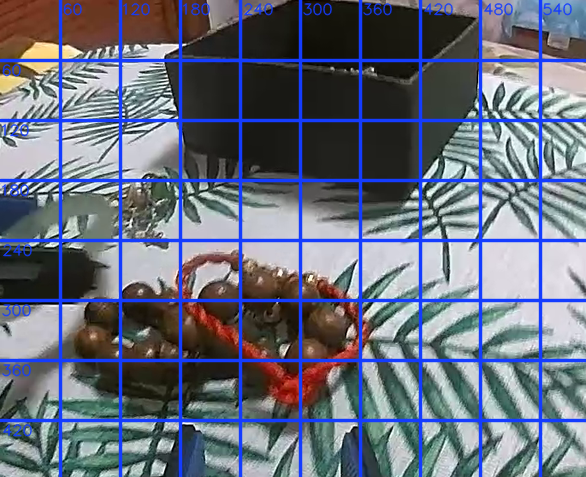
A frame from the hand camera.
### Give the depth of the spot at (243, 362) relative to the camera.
about 6.3 inches

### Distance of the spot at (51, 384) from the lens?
about 6.5 inches

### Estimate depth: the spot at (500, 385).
about 6.0 inches

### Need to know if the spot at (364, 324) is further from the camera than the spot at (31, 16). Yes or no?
no

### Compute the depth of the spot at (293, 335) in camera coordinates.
about 6.8 inches

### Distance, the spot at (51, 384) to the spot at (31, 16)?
about 41.4 inches

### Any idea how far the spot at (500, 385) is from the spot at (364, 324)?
about 1.9 inches

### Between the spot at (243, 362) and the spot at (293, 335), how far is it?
about 0.8 inches

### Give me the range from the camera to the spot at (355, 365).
about 6.4 inches

